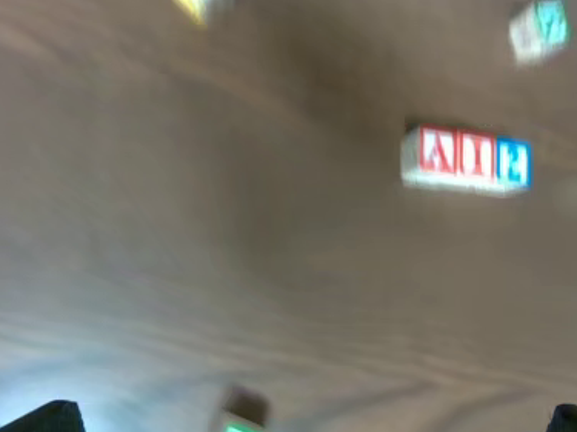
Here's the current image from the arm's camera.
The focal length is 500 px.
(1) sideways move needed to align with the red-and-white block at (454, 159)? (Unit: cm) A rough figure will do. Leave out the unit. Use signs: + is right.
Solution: 10
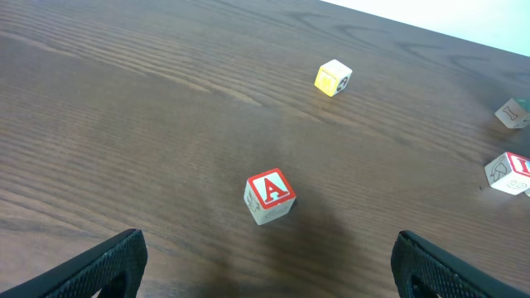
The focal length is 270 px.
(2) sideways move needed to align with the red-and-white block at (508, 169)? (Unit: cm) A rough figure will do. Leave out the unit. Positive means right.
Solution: 25
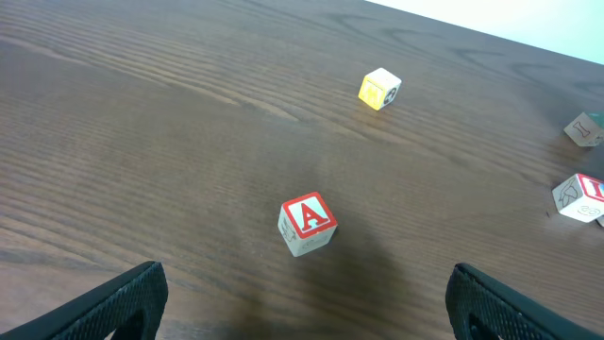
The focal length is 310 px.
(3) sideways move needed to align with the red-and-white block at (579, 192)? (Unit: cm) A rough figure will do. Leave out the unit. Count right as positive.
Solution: 25
